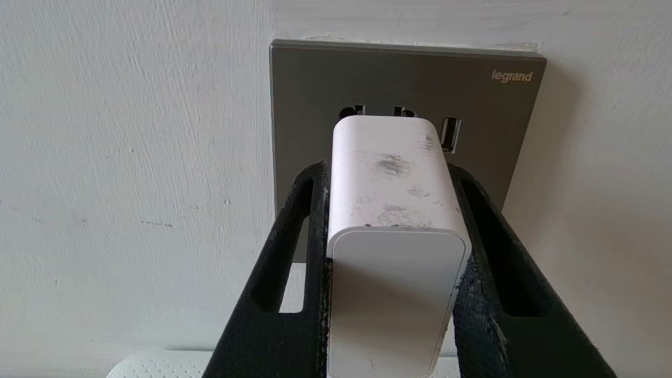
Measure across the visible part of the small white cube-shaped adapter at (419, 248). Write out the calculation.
Actual span ≈ 3.0 cm
Endpoints: (327, 248), (471, 248)
Span in pixels = 471 − 327 = 144 px
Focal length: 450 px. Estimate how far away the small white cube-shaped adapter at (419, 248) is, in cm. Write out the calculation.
Distance = focal length × actual span ÷ span in pixels = 450 × 3.0 ÷ 144 = 9.4 cm
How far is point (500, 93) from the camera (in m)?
0.140
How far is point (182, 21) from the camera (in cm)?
13.6
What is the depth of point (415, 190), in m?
0.102
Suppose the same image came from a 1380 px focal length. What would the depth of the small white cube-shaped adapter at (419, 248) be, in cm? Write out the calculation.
Distance = focal length × actual span ÷ span in pixels = 1380 × 3.0 ÷ 144 = 28.8 cm
